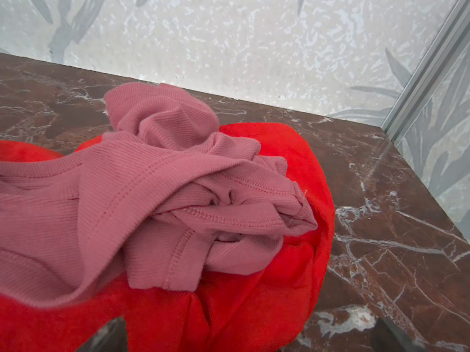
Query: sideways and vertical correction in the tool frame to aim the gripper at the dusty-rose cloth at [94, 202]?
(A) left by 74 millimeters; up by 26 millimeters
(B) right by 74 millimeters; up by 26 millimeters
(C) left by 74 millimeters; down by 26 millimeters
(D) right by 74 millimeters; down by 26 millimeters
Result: (A) left by 74 millimeters; up by 26 millimeters
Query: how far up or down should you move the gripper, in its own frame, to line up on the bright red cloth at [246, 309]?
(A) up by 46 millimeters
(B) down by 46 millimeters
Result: (B) down by 46 millimeters
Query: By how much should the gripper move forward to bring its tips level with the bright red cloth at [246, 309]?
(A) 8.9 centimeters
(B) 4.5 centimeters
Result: (B) 4.5 centimeters
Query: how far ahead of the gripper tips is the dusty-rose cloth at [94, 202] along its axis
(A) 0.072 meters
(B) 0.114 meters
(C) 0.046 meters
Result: (C) 0.046 meters
